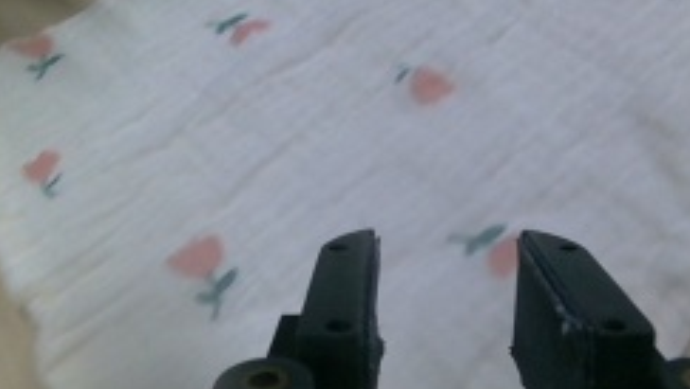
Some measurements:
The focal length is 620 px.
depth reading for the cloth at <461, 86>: 9 inches
